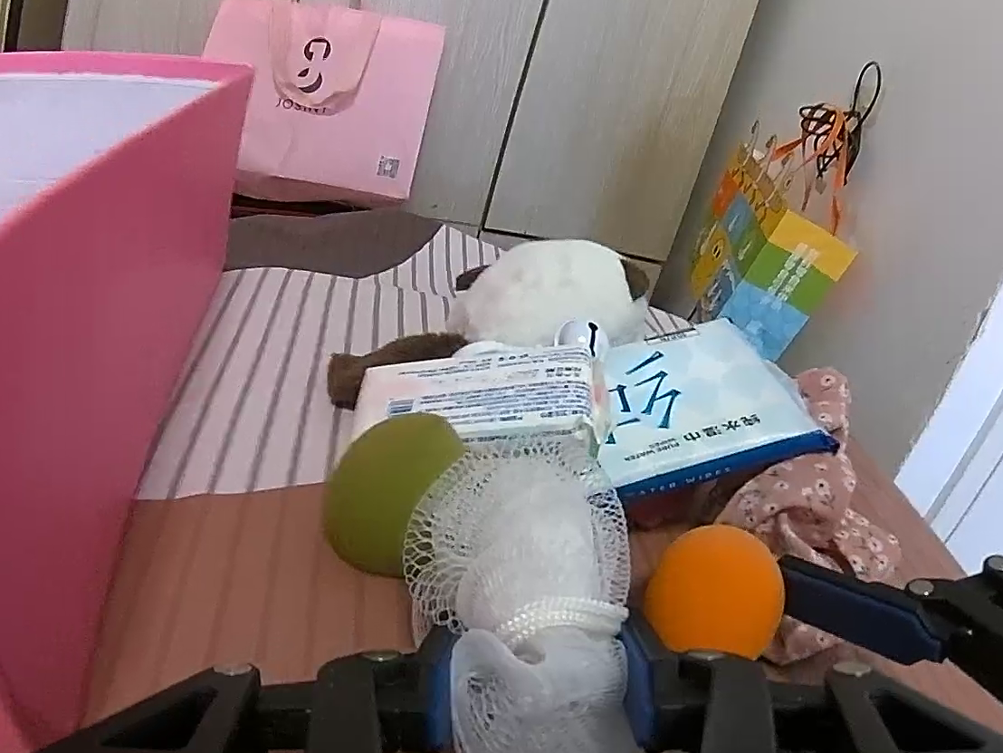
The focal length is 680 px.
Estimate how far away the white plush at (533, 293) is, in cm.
27.6
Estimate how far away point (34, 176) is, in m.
0.250
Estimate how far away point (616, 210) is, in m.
1.076
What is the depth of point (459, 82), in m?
0.870
